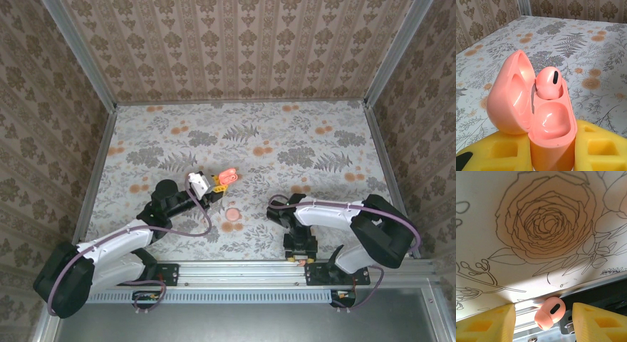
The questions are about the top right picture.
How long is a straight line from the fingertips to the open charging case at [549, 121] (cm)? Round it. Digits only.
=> 1
